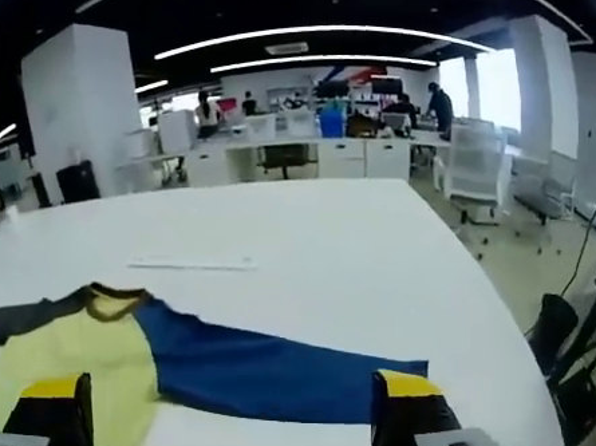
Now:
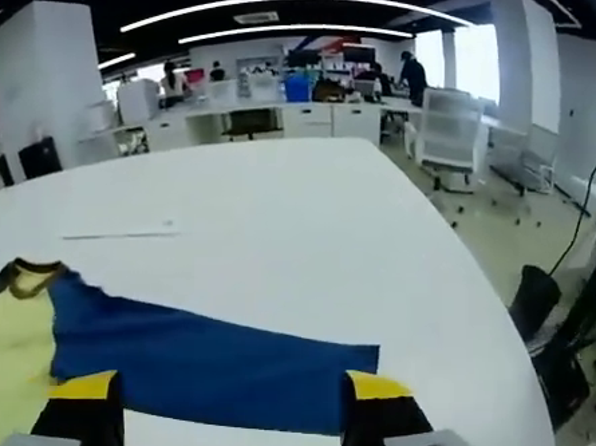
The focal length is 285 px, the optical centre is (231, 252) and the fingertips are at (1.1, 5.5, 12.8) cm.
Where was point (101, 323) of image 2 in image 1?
[200, 347]
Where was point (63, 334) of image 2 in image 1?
[161, 355]
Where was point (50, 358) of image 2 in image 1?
[153, 377]
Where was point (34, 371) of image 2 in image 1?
[134, 389]
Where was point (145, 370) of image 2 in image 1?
[238, 385]
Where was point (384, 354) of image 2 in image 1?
[430, 368]
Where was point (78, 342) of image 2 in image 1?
[177, 363]
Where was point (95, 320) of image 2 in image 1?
[194, 344]
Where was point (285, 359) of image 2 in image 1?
[350, 373]
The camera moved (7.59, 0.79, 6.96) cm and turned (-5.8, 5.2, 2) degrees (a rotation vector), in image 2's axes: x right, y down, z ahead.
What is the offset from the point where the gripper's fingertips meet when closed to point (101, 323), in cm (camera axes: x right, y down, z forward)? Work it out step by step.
In image 1: (200, 347)
Lens distortion: too large to triangulate
Depth ≈ 29.4 cm
Right of the camera ≈ -14.9 cm
Down from the camera ≈ 8.1 cm
From the fingertips = (right, down, depth) - fingertips = (-14.9, 8.1, 29.4) - (1.1, 5.5, 12.8) = (-16.0, 2.6, 16.6) cm
Between the fingers? no
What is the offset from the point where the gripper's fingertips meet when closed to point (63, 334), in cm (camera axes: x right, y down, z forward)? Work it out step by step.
In image 1: (161, 355)
Lens distortion: too large to triangulate
Depth ≈ 28.1 cm
Right of the camera ≈ -19.7 cm
Down from the camera ≈ 9.6 cm
From the fingertips = (right, down, depth) - fingertips = (-19.7, 9.6, 28.1) - (1.1, 5.5, 12.8) = (-20.8, 4.1, 15.3) cm
Between the fingers? no
